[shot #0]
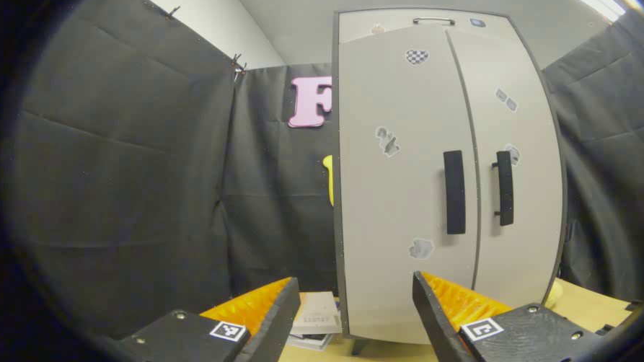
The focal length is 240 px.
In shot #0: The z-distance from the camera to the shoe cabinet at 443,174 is 13.0 in.
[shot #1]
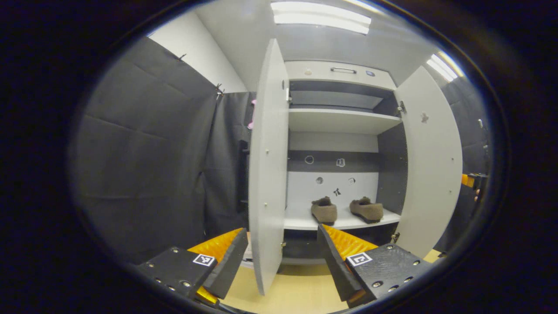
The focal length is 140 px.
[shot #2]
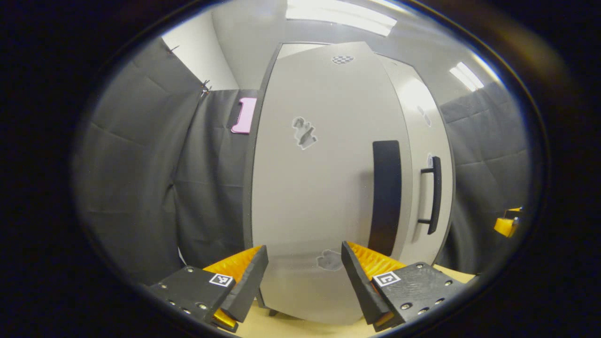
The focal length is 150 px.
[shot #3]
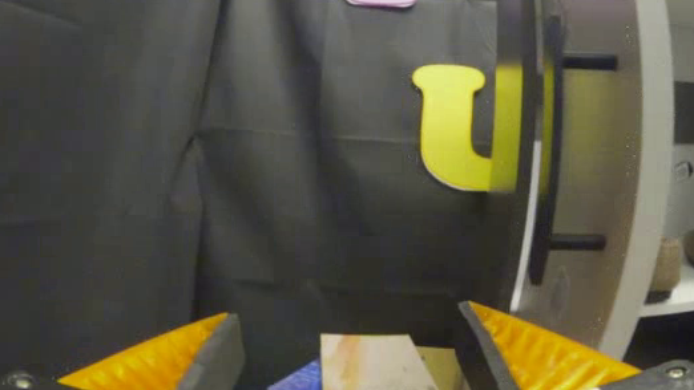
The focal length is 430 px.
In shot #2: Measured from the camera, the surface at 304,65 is 10.6 in away.
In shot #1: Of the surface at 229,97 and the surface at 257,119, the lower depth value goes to the surface at 257,119.
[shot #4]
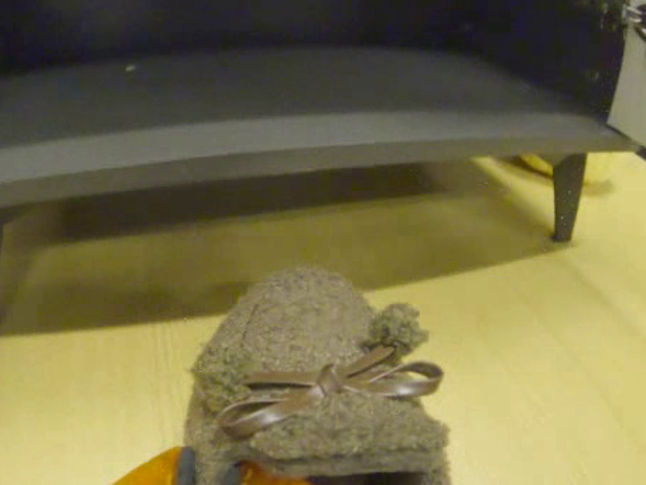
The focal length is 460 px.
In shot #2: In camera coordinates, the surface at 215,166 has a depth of 32.0 in.
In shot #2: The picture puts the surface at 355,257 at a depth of 4.0 in.
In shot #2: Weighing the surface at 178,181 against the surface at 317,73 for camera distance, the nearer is the surface at 317,73.
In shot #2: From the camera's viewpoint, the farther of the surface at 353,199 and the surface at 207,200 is the surface at 207,200.
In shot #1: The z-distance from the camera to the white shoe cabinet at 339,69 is 18.1 in.
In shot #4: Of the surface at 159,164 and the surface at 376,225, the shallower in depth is the surface at 159,164.
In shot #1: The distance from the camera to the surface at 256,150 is 7.9 in.
